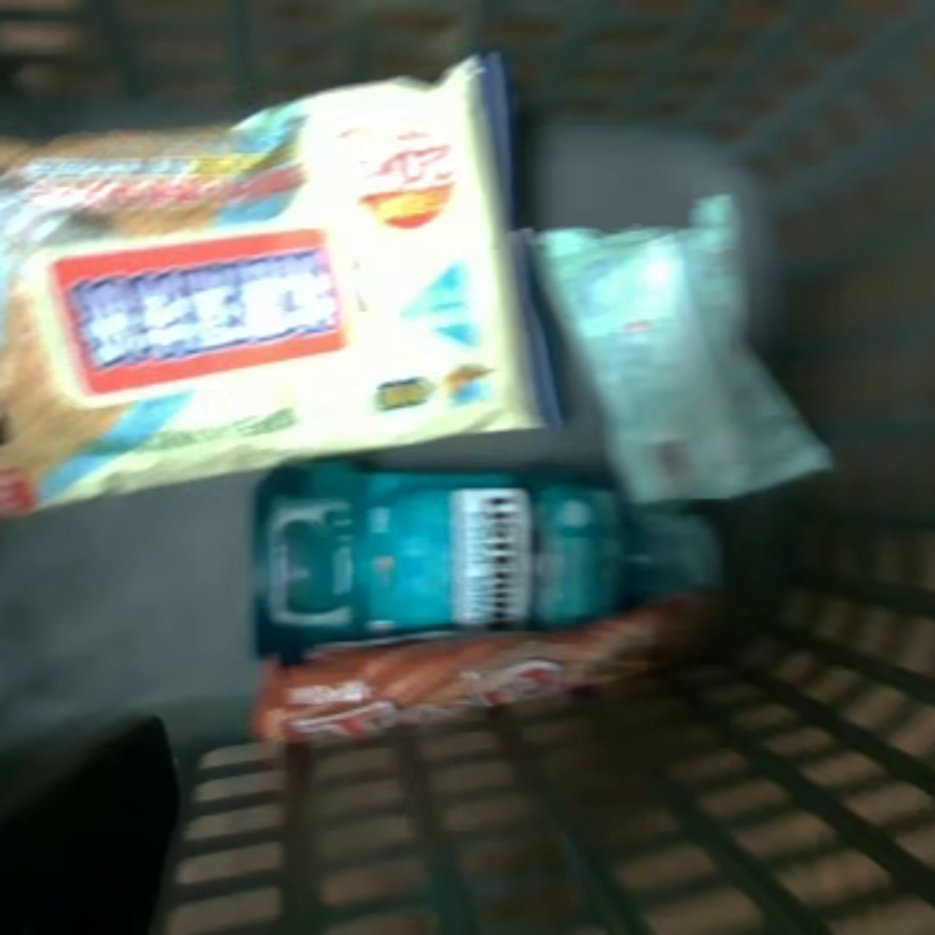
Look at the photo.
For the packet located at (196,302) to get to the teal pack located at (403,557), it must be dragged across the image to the right.
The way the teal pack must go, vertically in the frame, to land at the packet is up.
